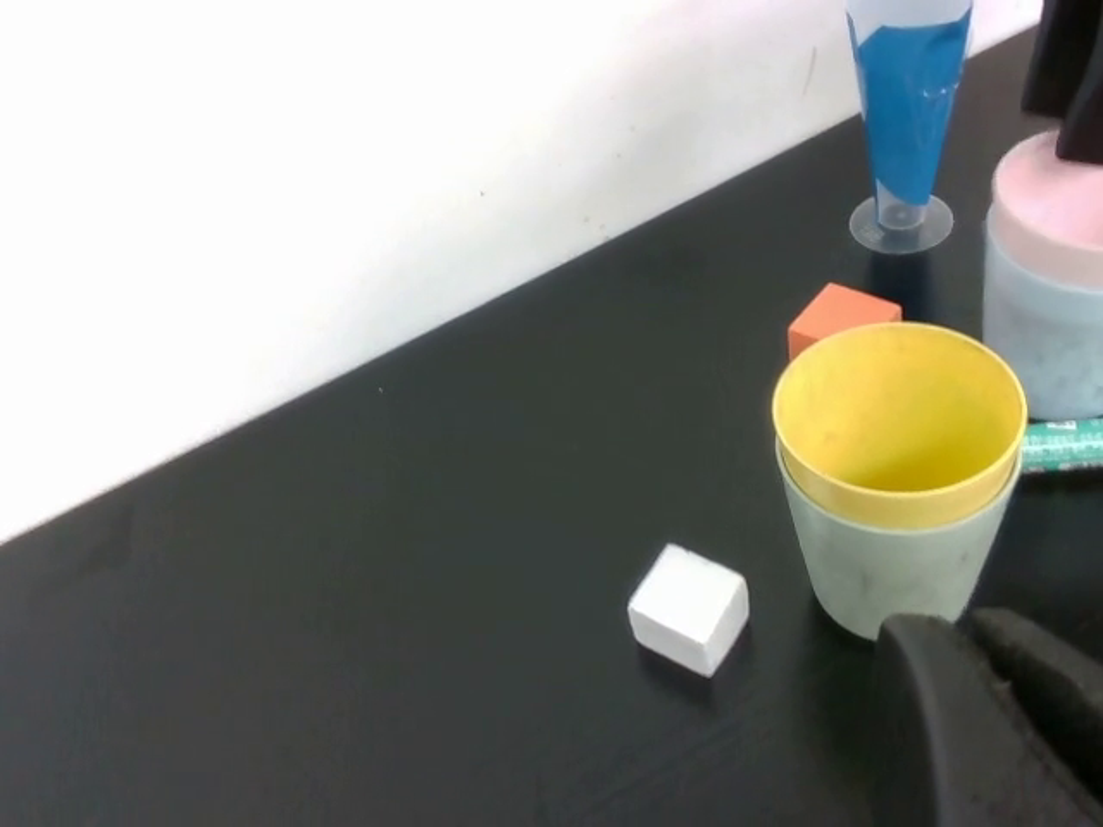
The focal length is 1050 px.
From the lens, the white cube near (691, 607) is about 41 centimeters away.
Side to side, the width of the white cube near (691, 607) is about 4 centimeters.
